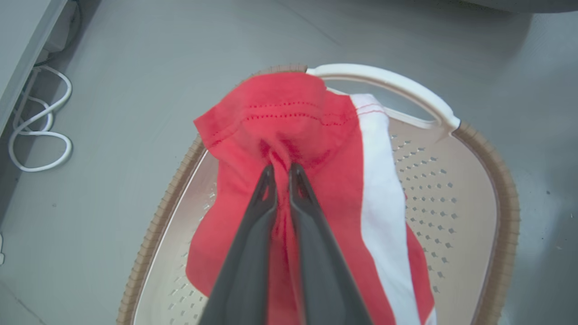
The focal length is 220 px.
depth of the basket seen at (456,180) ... 0.164 meters
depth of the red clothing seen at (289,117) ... 0.097 meters
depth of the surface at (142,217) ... 0.343 meters
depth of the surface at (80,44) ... 0.421 meters
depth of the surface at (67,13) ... 0.406 meters
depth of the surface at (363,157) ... 0.097 meters
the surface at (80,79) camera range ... 0.407 meters
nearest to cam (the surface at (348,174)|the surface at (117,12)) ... The surface at (348,174)
